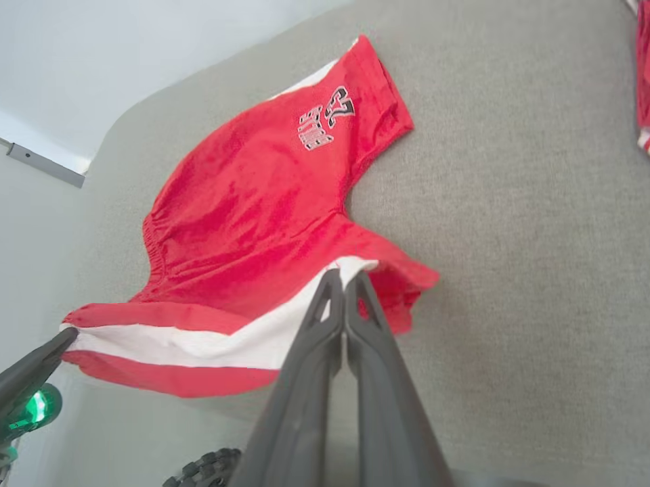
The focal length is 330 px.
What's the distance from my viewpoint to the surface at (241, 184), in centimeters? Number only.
34.9
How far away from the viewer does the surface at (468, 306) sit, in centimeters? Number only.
21.9
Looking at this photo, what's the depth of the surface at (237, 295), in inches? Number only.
12.3
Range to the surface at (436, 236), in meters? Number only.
0.243
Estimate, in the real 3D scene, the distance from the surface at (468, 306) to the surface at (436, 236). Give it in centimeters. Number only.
5.7
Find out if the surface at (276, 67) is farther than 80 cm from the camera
no
